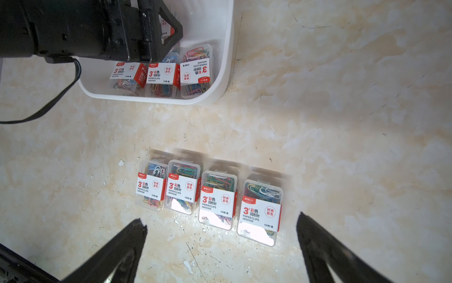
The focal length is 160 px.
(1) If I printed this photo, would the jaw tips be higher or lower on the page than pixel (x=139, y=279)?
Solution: Higher
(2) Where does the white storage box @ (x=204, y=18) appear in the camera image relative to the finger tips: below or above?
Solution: Above
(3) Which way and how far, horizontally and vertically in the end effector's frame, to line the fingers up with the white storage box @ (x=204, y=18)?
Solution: Left by 30 millimetres; up by 135 millimetres
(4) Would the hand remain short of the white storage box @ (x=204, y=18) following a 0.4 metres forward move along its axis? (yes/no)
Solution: No
